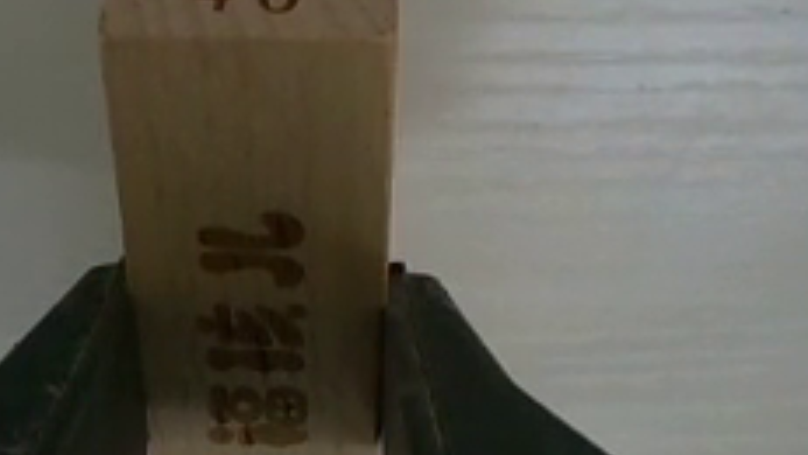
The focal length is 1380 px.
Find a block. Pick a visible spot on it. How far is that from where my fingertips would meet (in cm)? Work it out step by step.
Where the fingertips would meet: pixel (265, 295), depth ≈ 14.9 cm
Block: pixel (250, 50), depth ≈ 11.3 cm
Ahead = object depth - fingertip depth = 11.3 - 14.9 = -3.6 cm
Right of the fingertips ≈ 0.0 cm
Down from the fingertips ≈ -2.5 cm
Straight-line distance = √(ahead² + right² + down²) = √((-3.6)² + 0.0² + (-2.5)²) = 4.4 cm
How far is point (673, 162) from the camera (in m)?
0.166
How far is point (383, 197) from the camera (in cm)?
12.3
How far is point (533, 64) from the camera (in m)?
0.160
